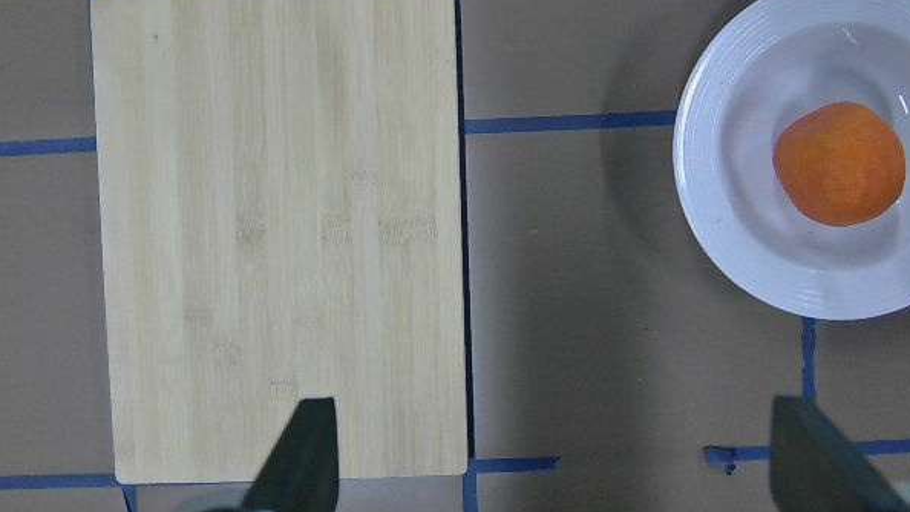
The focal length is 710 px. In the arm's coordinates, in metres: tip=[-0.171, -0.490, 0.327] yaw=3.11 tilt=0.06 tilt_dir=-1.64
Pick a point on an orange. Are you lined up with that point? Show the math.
Orange: at (837, 157)
Going straight down, the gripper lands at: (510, 221)
Gap right in the image: about 0.194 m
Gap up in the image: about 0.046 m
Image right, in the arm's axes = (cos(yaw), sin(yaw)) = (cos(3.11), sin(3.11)) = (-1.000, 0.032)
Image up, in the arm's axes = (-sin(yaw), cos(yaw)) = (-0.032, -1.000)
Move = gap right * image right + gap up * image up = 0.194 * (-1.000, 0.032) + 0.046 * (-0.032, -1.000) = (-0.195, -0.040) m
New position = tip + move = (-0.171, -0.490) + (-0.195, -0.040) = (-0.366, -0.530) m
Length of the move = sqrt((-0.195)^2 + (-0.040)^2) = 0.199 m
Lined up (within 0.02 m)? 0.199 >= 0.02, so no
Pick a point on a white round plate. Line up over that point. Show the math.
White round plate: at (872, 42)
Going straight down, the gripper lands at: (510, 221)
Gap right in the image: about 0.237 m
Gap up in the image: about 0.120 m
Image right, in the arm's axes = (cos(yaw), sin(yaw)) = (cos(3.11), sin(3.11)) = (-1.000, 0.032)
Image up, in the arm's axes = (-sin(yaw), cos(yaw)) = (-0.032, -1.000)
Move = gap right * image right + gap up * image up = 0.237 * (-1.000, 0.032) + 0.120 * (-0.032, -1.000) = (-0.241, -0.112) m
New position = tip + move = (-0.171, -0.490) + (-0.241, -0.112) = (-0.412, -0.602) m
Length of the move = sqrt((-0.241)^2 + (-0.112)^2) = 0.266 m
Lined up before the move (within 0.02 m)? 0.266 >= 0.02, so no
